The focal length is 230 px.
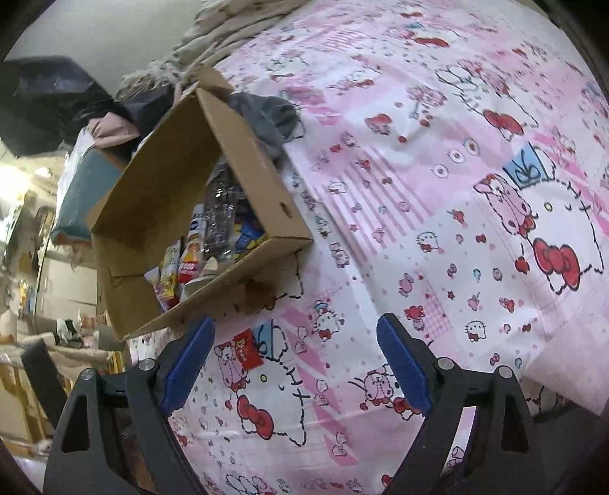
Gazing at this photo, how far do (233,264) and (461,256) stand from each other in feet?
0.628

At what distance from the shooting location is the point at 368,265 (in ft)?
0.642

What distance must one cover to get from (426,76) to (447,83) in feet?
0.094

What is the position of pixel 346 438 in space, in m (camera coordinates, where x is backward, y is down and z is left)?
(-0.156, 0.163, -0.045)

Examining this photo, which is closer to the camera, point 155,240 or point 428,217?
point 428,217

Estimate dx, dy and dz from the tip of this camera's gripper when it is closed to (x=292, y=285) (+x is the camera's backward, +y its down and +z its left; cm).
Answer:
(-11.0, -0.4, 0.3)

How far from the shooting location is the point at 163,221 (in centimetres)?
33.5

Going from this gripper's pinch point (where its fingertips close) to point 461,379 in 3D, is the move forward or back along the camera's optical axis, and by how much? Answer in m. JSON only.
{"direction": "back", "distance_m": 0.072}

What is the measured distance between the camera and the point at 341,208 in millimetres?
224

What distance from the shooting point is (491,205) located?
139 millimetres

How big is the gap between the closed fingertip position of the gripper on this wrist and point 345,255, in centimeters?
10.3

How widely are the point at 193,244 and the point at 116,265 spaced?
0.533 feet

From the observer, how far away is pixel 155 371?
2.55 inches

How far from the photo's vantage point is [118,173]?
0.701m

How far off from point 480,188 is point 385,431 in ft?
0.715

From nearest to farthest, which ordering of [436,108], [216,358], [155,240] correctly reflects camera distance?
[436,108]
[216,358]
[155,240]

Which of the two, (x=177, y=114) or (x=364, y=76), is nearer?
(x=177, y=114)

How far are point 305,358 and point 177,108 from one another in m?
0.285

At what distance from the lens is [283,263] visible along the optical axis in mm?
252

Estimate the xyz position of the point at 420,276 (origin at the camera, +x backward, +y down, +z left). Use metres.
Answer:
(-0.167, 0.019, -0.100)

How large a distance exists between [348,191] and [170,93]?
96.6 centimetres

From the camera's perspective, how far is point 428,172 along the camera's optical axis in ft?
0.584

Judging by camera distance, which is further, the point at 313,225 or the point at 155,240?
the point at 155,240

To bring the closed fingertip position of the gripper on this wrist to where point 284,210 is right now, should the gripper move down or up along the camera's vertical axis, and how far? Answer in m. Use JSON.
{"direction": "up", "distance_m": 0.075}

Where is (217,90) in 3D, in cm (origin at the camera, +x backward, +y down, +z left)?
(-23.7, -21.0, 9.9)

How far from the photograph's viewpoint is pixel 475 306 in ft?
0.455

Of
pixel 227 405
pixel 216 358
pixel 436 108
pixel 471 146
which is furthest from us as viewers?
pixel 216 358
